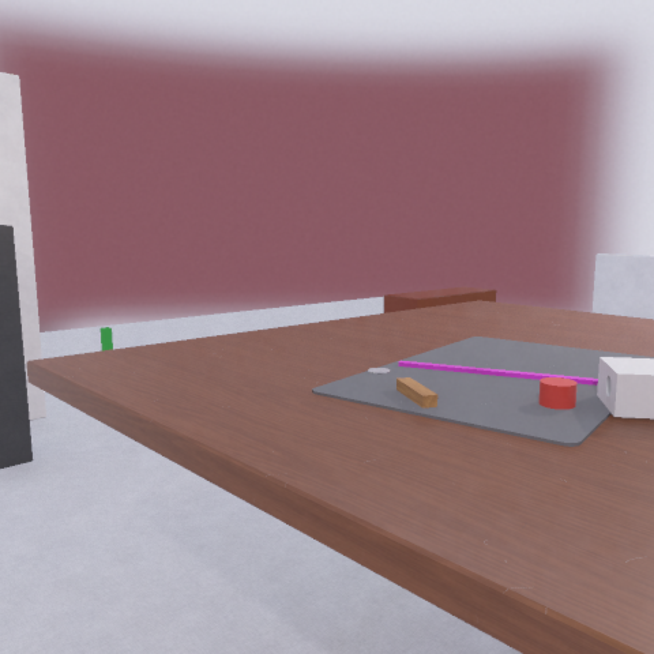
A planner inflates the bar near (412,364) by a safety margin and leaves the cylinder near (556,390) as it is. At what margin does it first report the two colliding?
0.069 m.

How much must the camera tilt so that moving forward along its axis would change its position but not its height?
9 deg.

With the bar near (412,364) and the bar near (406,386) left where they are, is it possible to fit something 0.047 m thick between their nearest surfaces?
Yes.

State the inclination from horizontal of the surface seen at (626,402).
90 deg.

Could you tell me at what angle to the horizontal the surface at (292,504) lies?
90 deg.

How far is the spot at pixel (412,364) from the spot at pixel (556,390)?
0.193 m.

